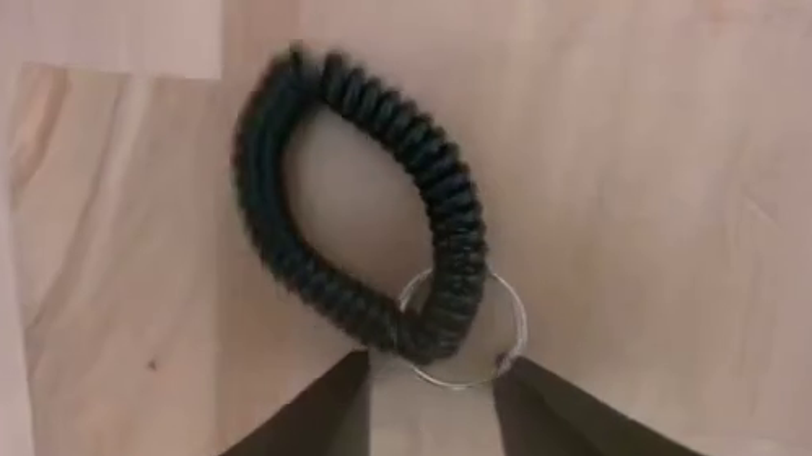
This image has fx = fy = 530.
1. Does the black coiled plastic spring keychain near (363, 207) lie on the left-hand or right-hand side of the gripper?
Left.
